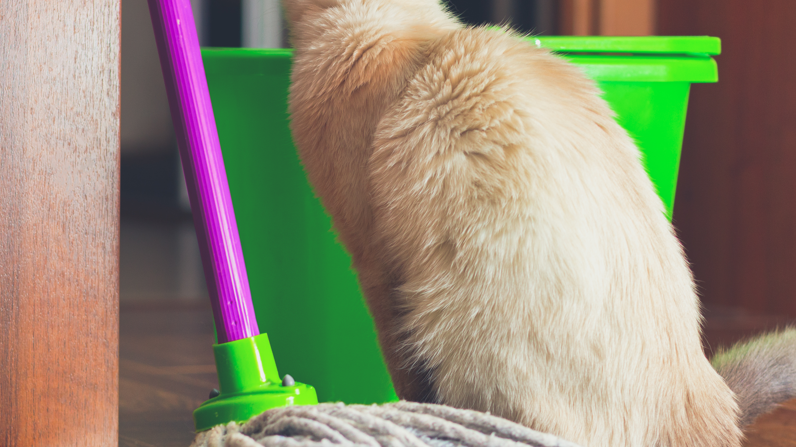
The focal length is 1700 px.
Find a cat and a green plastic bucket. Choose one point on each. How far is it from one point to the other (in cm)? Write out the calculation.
Cat: pixel (501, 205), depth ≈ 102.5 cm
Green plastic bucket: pixel (305, 236), depth ≈ 124.9 cm
Difference across the image ≈ 13.0 cm
Depth difference = 124.9 - 102.5 = 22.4 cm
Total distance = √(difference across the image² + depth difference²) = √(13.0² + 22.4²) = 25.9 cm
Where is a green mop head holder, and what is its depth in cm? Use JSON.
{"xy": [248, 384], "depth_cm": 104.0}
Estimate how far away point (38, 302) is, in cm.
116.6
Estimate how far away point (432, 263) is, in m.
1.05
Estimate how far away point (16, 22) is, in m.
1.16
